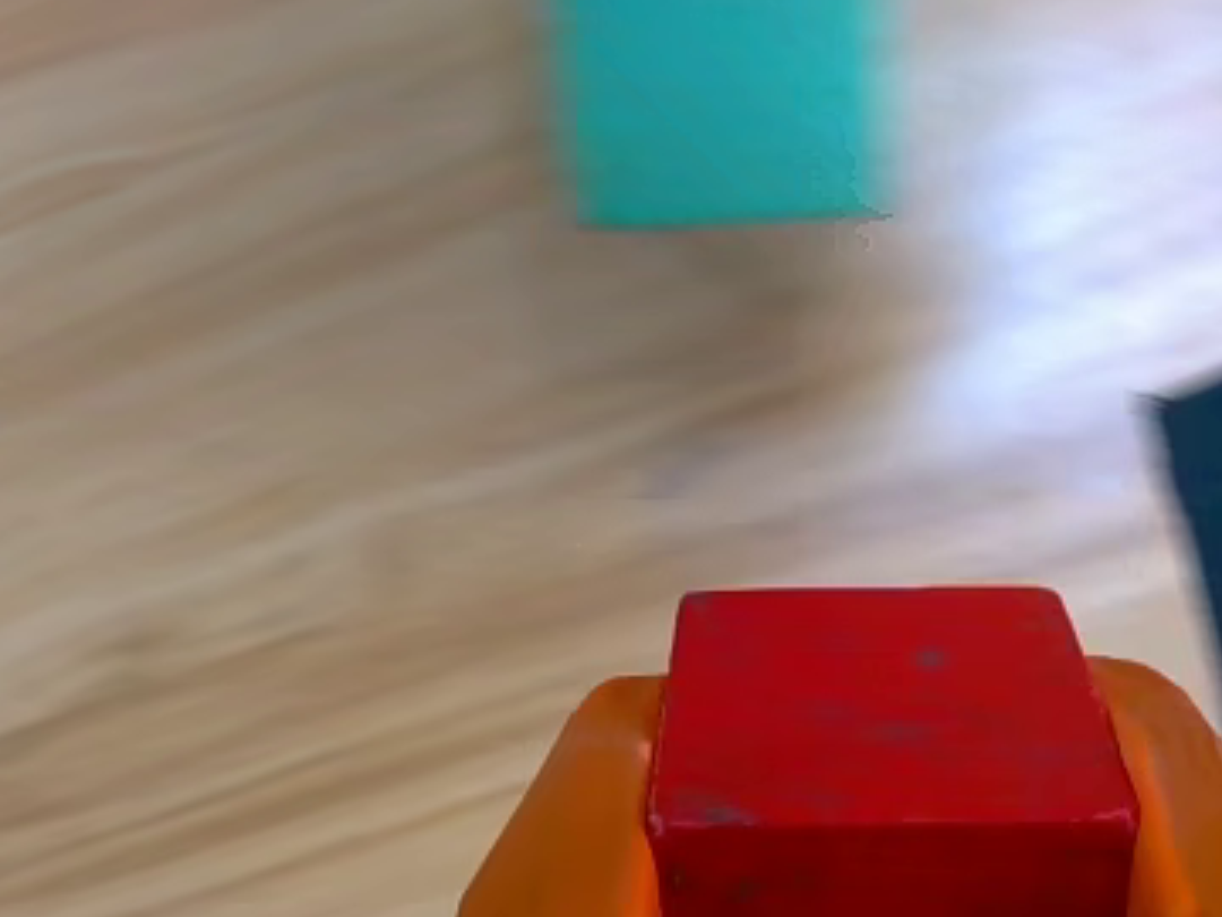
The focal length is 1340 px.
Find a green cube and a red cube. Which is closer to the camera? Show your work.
Green cube: at (721, 39), depth ≈ 16.0 cm
Red cube: at (887, 779), depth ≈ 11.3 cm
Compare the depths: 11.3 < 16.0
Closer to the camera: red cube
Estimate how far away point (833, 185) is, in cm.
16.8
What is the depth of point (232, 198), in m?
0.207
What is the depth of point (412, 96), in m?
0.201
